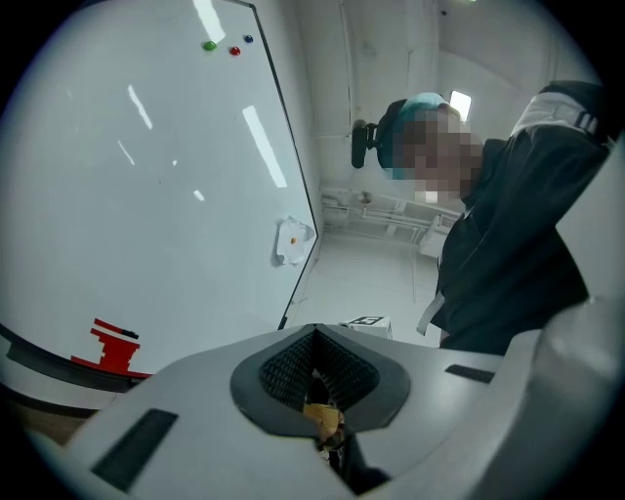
<question>Which is nearer to us in this shot, point (x=383, y=264) or point (x=219, y=170)?</question>
<answer>In this photo, of point (x=383, y=264) and point (x=219, y=170), the one closer to the camera is point (x=219, y=170).</answer>
<question>Which has more distance from the camera: point (x=420, y=267) or point (x=336, y=168)?</question>
<answer>Between point (x=336, y=168) and point (x=420, y=267), the greater distance from the camera belongs to point (x=420, y=267).</answer>
<question>Now find how far point (x=320, y=209) is from point (x=277, y=321). (Unit: m)</question>
<answer>The real-world distance between point (x=277, y=321) and point (x=320, y=209) is approximately 2.20 m.</answer>
<question>What's the range from the camera to point (x=277, y=321), in m?</question>
<answer>Point (x=277, y=321) appears at a camera distance of 0.70 m.</answer>
<question>Which is farther out, point (x=320, y=209) or point (x=219, y=150)?</question>
<answer>From the camera's viewpoint, the farther of point (x=320, y=209) and point (x=219, y=150) is point (x=320, y=209).</answer>
<question>Estimate, in the real 3D scene, the distance from point (x=383, y=264) to point (x=219, y=170). (Unit: m)</question>
<answer>The estimated distance from point (x=219, y=170) to point (x=383, y=264) is 2.70 m.</answer>
<question>Point (x=219, y=150) to point (x=420, y=267), how far, in m?</question>
<answer>The distance from point (x=219, y=150) to point (x=420, y=267) is 3.04 m.</answer>
